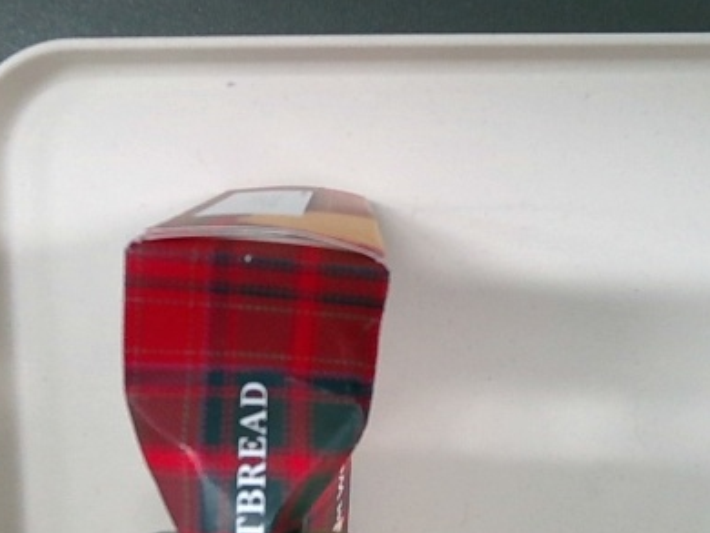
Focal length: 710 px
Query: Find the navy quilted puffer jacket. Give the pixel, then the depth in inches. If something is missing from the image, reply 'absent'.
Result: absent
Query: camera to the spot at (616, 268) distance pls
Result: The camera is 8.6 inches from the spot at (616, 268).
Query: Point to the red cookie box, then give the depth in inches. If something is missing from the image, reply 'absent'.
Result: (255, 368), 4.2 inches
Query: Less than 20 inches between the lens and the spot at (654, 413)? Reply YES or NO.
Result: YES
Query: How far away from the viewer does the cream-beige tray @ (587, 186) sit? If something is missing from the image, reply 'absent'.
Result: 8.5 inches, roughly.
